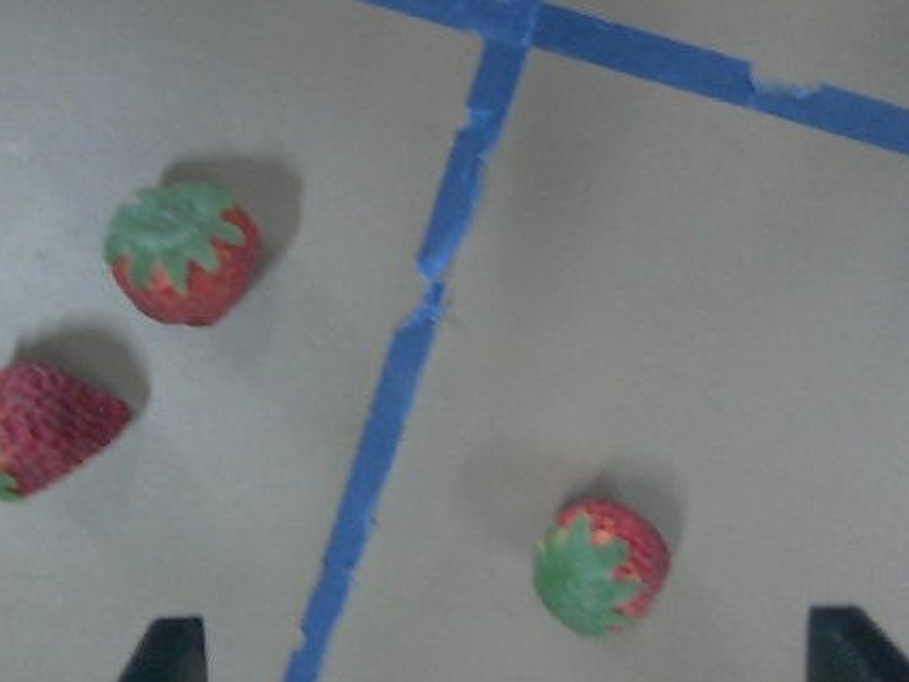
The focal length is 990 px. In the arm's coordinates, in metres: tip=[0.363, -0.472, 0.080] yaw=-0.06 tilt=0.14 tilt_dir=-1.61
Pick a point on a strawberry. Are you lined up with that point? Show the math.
Strawberry: pixel (28, 423)
Spot straight below the gripper: (476, 423)
Gap right in the picture ≈ -0.100 m
Gap up in the picture ≈ 0.013 m
Picture right, in the arm's axes = (cos(yaw), sin(yaw)) = (cos(-0.06), sin(-0.06)) = (0.998, -0.060)
Picture up, in the arm's axes = (-sin(yaw), cos(yaw)) = (0.060, 0.998)
Move = gap right × picture right + gap up × picture up = -0.100 × (0.998, -0.060) + 0.013 × (0.060, 0.998) = (-0.099, 0.019) m
Goal = tip + move = (0.363, -0.472) + (-0.099, 0.019) = (0.264, -0.453) m
Distance to move = √((-0.099)² + 0.019²) = 0.101 m
Lined up (within 0.02 m)? 0.101 ≥ 0.02, so no
